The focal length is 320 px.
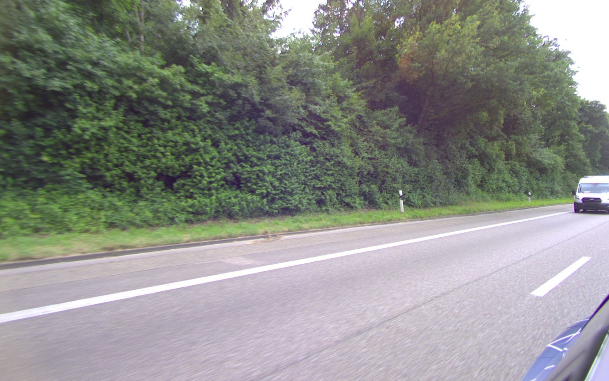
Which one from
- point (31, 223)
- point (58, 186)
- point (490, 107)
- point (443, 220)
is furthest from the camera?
point (490, 107)

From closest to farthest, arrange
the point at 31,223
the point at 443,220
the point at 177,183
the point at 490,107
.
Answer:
the point at 31,223
the point at 177,183
the point at 443,220
the point at 490,107

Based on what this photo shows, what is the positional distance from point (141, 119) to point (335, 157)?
816 centimetres

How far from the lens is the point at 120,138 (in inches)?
382

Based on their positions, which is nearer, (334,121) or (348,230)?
(348,230)

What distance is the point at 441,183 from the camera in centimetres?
2296

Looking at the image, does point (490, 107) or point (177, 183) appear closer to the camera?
point (177, 183)

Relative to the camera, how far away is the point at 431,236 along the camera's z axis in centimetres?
1016

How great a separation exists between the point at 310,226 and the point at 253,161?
10.7 ft

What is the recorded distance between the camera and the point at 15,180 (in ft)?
27.2

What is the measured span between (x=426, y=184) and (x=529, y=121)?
25.5m

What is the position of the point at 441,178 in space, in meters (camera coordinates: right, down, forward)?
(9.52, -0.80, 22.60)

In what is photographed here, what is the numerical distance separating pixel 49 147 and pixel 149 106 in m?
2.86

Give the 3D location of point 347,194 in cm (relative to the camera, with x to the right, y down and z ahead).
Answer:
(219, 22, 1653)

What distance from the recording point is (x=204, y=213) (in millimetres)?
10845

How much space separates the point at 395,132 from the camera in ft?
62.1

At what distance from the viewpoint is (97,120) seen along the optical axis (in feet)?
30.3

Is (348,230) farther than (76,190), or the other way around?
(348,230)

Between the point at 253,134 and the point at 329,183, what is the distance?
415 cm

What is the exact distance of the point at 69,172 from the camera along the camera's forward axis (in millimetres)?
8855

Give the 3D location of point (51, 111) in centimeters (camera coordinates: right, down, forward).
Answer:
(-712, -212, 894)

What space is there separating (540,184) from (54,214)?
4559 cm

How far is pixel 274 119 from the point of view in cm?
1309
